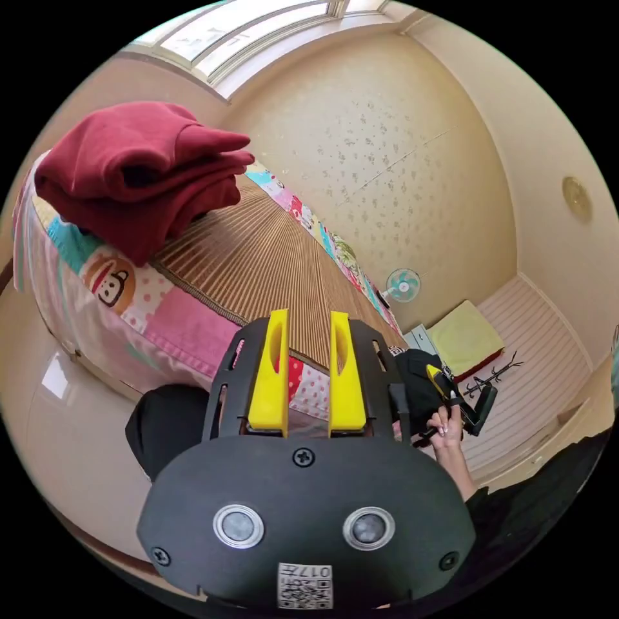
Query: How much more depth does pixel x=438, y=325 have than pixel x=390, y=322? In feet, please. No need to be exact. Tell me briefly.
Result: Seen from the camera, pixel x=438, y=325 lies further off than pixel x=390, y=322 by about 3 feet.
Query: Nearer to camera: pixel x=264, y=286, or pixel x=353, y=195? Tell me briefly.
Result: Measured from the camera, the closer of pixel x=264, y=286 and pixel x=353, y=195 is pixel x=264, y=286.
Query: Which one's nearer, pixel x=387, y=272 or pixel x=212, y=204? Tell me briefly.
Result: Looking at pixel x=387, y=272 and pixel x=212, y=204, the camera sits closer to pixel x=212, y=204.
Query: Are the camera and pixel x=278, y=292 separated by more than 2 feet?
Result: No
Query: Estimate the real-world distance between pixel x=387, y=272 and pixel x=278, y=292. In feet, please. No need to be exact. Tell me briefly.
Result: Pixel x=387, y=272 and pixel x=278, y=292 sit about 7 feet from each other.
